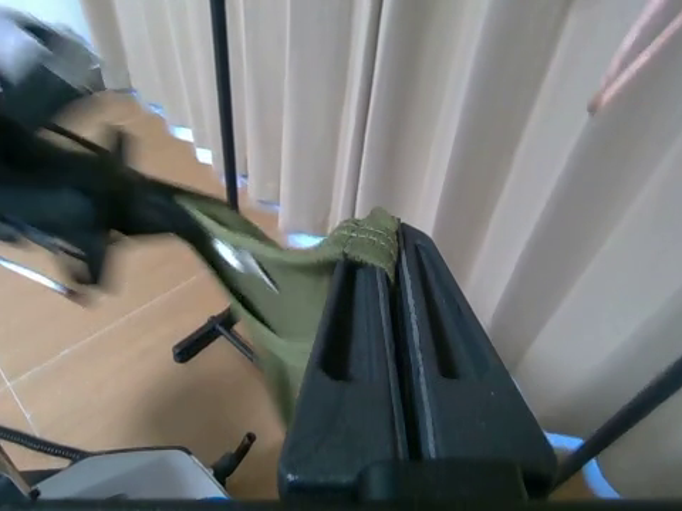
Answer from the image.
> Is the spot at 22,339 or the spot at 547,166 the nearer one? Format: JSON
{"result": "spot at 547,166"}
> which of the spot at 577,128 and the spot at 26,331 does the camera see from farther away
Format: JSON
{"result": "spot at 26,331"}
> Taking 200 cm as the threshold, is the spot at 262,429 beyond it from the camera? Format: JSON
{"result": false}
